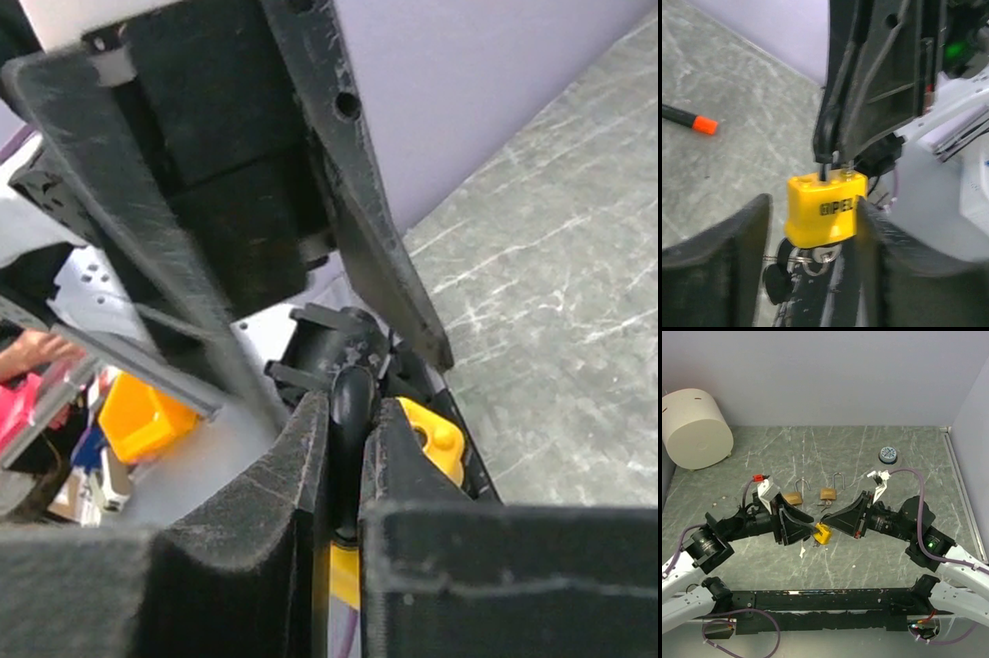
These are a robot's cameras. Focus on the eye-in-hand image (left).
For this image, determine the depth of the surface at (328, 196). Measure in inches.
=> Roughly 8.3in
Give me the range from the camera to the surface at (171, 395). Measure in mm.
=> Roughly 849mm
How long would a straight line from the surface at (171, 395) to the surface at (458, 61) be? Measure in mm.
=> Roughly 509mm
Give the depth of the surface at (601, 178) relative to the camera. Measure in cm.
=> Roughly 59.3cm
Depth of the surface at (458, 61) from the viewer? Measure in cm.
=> Roughly 70.2cm
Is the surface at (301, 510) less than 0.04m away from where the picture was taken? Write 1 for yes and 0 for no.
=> 0
